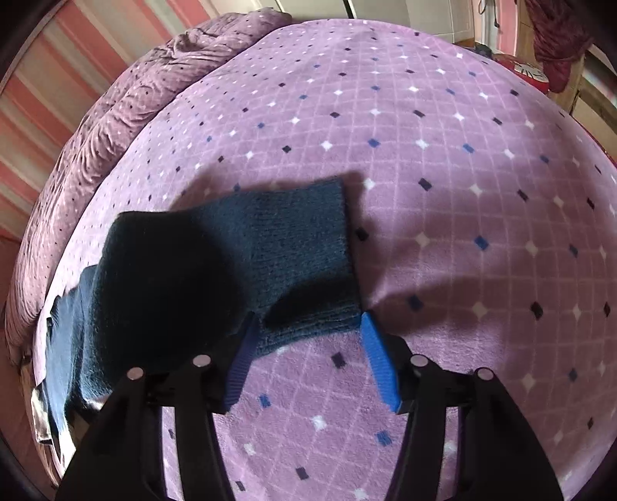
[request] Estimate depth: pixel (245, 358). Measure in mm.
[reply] Around 88 millimeters.
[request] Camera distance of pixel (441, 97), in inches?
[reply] Around 5.5 inches.
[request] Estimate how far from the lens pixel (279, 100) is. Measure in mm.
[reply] Around 208 millimeters.
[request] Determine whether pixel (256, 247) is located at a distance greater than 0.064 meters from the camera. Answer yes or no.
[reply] Yes.
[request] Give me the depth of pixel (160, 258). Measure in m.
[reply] Around 0.144 meters.
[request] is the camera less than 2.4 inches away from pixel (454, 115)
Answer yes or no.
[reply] No.
